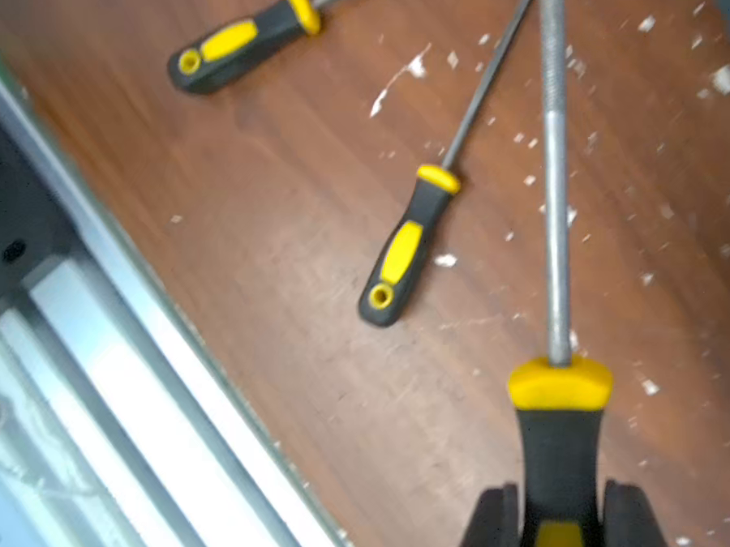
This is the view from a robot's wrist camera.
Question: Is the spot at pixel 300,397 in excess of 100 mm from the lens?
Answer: Yes

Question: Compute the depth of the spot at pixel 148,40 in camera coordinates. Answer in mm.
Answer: 271 mm

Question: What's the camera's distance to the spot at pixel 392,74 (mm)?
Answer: 237 mm

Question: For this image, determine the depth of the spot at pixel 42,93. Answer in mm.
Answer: 284 mm

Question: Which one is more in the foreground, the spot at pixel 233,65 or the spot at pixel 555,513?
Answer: The spot at pixel 555,513

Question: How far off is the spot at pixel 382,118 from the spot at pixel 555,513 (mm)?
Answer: 187 mm

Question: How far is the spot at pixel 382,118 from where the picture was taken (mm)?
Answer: 238 mm

